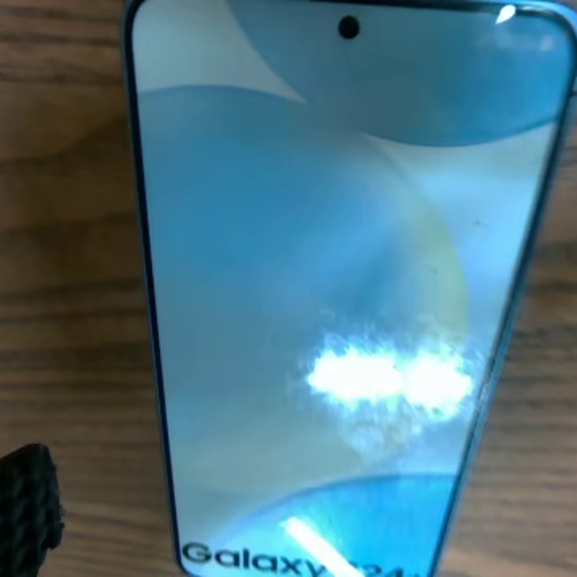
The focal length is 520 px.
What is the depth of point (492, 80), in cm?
8.5
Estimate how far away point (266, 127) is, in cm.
9.0
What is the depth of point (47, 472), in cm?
8.3
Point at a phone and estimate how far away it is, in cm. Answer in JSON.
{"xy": [350, 125], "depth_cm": 8.9}
